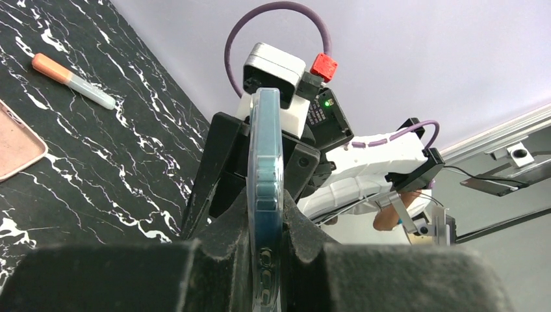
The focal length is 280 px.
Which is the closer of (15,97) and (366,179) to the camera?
(15,97)

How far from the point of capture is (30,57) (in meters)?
0.386

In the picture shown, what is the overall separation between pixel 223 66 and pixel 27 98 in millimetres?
435

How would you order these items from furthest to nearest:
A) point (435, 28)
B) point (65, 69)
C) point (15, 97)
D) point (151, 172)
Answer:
1. point (435, 28)
2. point (151, 172)
3. point (65, 69)
4. point (15, 97)

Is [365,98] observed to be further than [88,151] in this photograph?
Yes

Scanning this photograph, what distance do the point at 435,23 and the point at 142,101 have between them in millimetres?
654

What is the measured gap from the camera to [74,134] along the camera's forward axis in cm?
38.9

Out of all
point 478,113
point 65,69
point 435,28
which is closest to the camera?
point 65,69

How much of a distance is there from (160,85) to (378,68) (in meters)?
0.517

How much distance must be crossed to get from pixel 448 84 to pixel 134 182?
0.734 meters

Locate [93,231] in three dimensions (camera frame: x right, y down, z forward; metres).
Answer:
(-0.223, 0.092, 0.350)

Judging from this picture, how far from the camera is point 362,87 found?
0.708m

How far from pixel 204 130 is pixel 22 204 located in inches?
17.02

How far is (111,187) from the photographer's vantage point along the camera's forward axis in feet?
1.321

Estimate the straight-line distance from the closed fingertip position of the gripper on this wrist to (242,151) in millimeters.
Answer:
93

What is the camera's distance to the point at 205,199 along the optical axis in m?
0.210

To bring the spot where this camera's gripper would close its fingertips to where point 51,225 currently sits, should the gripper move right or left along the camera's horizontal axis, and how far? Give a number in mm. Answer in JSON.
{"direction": "left", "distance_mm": 244}

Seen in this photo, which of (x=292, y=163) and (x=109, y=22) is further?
(x=109, y=22)

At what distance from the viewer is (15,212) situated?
29.1 centimetres

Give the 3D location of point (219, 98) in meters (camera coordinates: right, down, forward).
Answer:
(-0.138, -0.162, 0.756)

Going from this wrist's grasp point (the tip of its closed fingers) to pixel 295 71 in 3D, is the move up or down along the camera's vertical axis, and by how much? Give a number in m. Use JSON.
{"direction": "up", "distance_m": 0.081}

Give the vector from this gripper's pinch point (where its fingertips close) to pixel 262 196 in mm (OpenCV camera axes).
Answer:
(0, -6, -64)

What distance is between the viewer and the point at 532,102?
69.5cm

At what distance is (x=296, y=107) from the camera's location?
0.230m

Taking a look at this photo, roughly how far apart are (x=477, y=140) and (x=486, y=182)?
0.129 metres

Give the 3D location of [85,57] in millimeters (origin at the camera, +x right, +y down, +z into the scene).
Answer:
(-316, -173, 474)

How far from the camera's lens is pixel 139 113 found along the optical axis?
1.728ft
